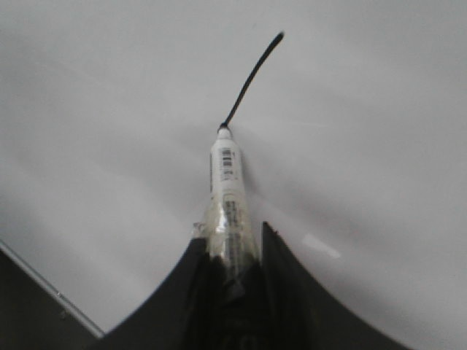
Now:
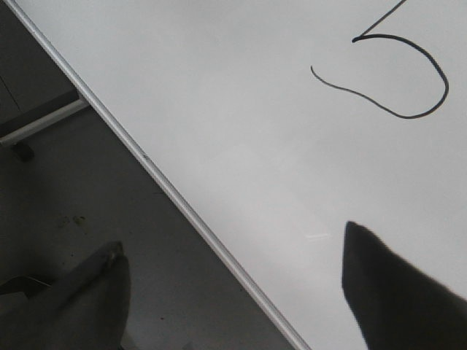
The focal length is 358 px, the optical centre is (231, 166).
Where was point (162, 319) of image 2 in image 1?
out of view
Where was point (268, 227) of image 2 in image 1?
out of view
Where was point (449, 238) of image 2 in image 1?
out of view
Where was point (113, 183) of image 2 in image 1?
hidden
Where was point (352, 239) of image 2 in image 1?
on the gripper
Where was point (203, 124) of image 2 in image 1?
[94, 262]
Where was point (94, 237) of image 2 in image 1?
hidden
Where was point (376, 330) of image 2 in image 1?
on the gripper
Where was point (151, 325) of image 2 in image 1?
out of view
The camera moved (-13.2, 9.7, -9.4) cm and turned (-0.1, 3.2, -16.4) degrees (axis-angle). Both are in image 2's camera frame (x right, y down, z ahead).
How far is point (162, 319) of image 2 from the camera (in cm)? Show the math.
In image 1: out of view, so can't triangulate
Depth by eye ≈ 102.7 cm
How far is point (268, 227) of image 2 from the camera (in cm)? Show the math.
In image 1: out of view, so can't triangulate
Depth by eye ≈ 39.9 cm
